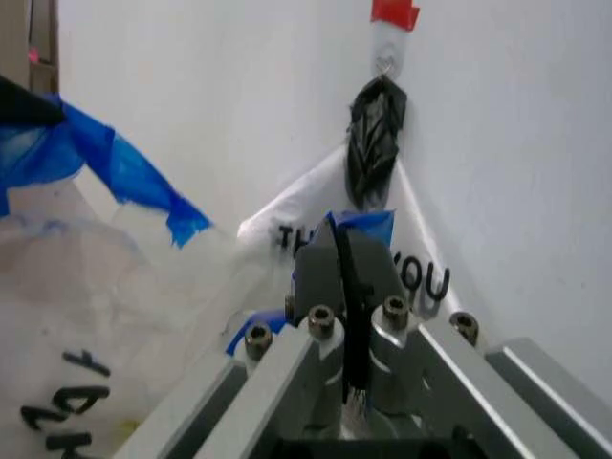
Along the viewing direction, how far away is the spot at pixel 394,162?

around 37.4 cm

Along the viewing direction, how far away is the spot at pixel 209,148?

around 54.0 cm

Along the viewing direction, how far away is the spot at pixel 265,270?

around 42.1 cm

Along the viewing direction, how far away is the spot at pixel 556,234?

around 33.1 cm

